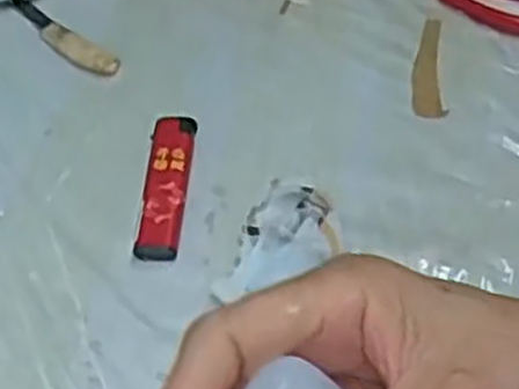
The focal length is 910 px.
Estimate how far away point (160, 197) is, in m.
0.392
